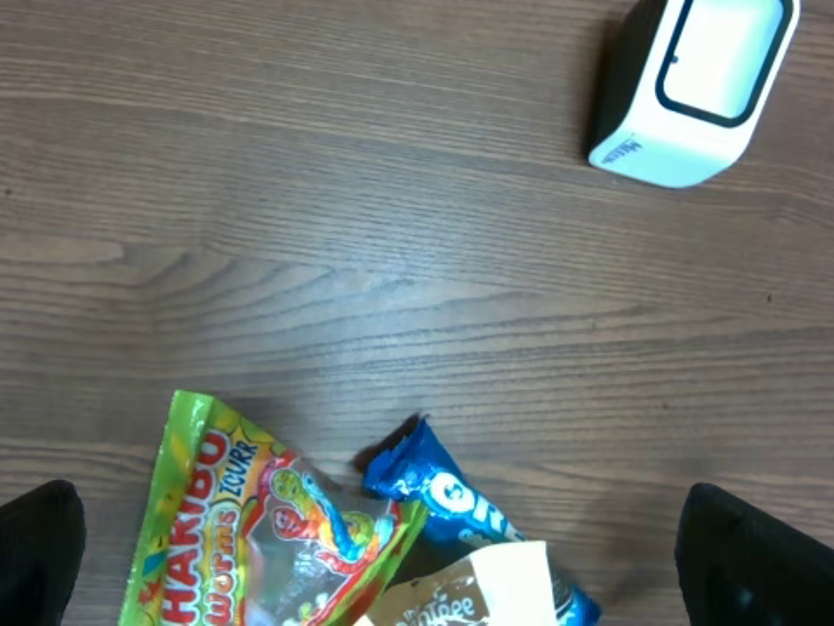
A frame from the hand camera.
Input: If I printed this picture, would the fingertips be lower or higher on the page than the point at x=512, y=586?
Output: higher
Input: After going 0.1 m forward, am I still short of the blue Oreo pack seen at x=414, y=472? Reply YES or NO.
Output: YES
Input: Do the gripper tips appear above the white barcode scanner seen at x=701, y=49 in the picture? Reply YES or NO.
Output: NO
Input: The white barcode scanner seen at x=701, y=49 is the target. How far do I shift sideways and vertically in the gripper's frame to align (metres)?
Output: right 0.202 and up 0.068
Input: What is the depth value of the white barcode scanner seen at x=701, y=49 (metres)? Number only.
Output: 0.345
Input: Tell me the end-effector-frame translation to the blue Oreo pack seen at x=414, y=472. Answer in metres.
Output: right 0.026, down 0.168 and forward 0.200
